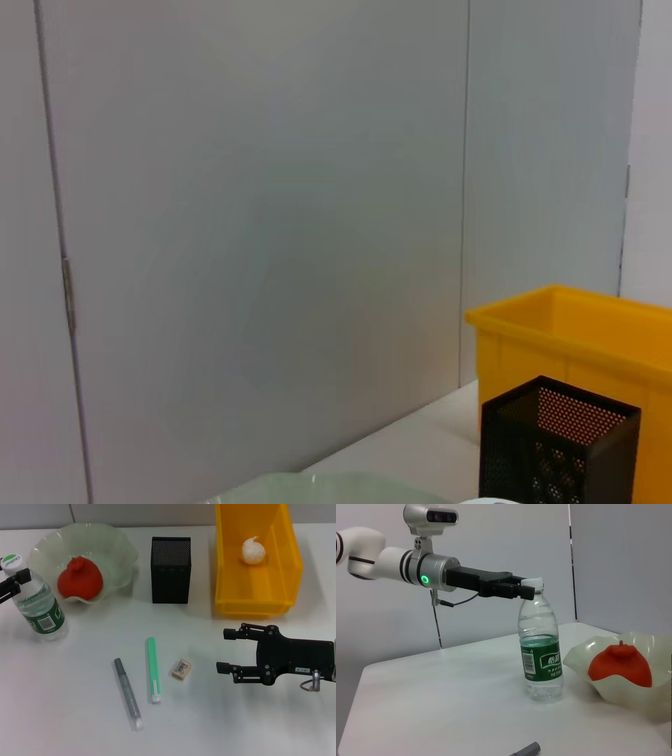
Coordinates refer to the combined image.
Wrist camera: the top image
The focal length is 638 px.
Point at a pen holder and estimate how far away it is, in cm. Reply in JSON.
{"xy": [557, 452], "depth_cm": 37.5}
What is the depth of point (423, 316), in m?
0.64
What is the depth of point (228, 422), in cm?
48.7
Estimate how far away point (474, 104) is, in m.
0.65
